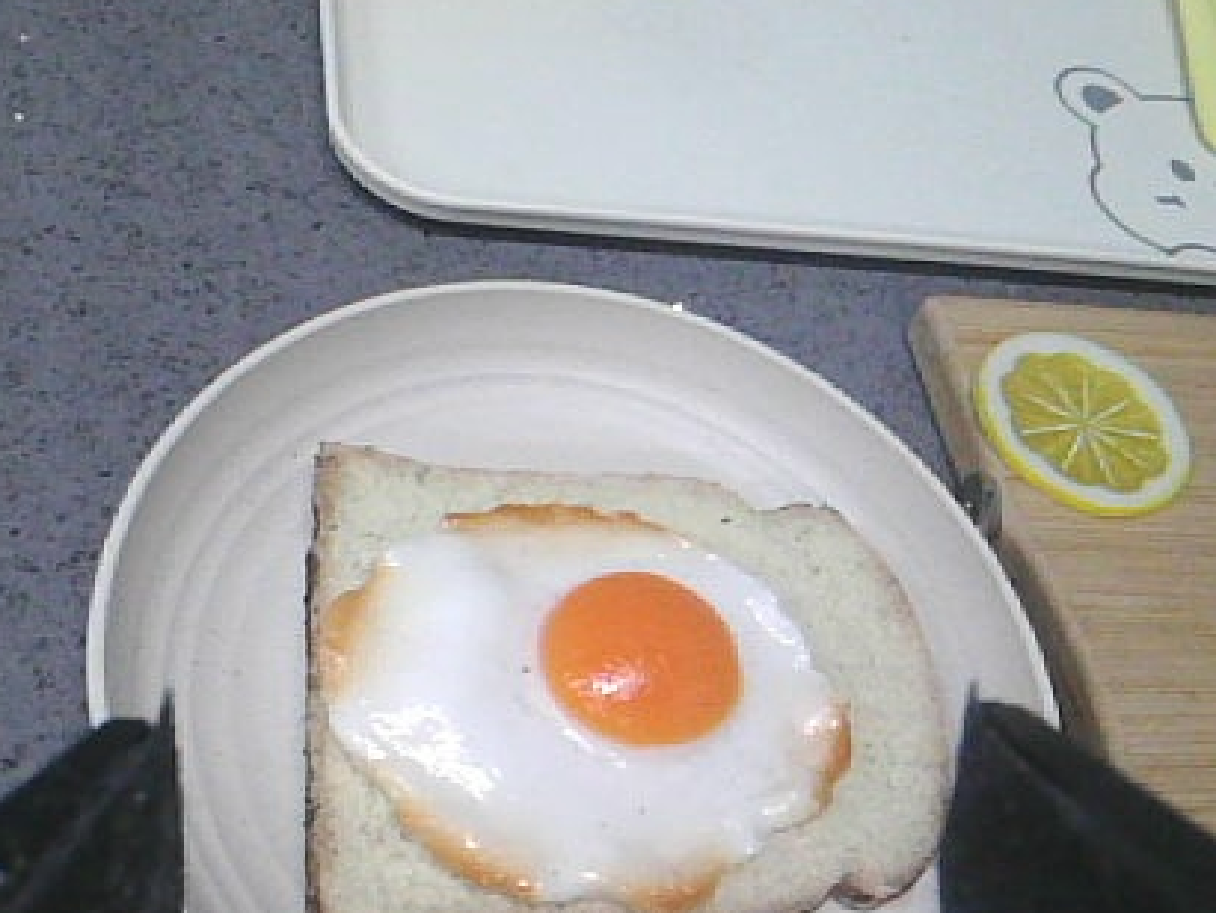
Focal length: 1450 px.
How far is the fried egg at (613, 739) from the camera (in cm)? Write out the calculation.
True size ≈ 8.9 cm
Endpoints: (444, 523), (720, 876)
Size in the image = √((720 - 444)² + (876 - 523)²) = 448 px
Depth = focal length × true size / size in the image = 1450 × 8.9 / 448 = 28.8 cm
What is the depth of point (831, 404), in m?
0.355
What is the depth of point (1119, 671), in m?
0.337
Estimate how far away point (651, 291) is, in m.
0.401
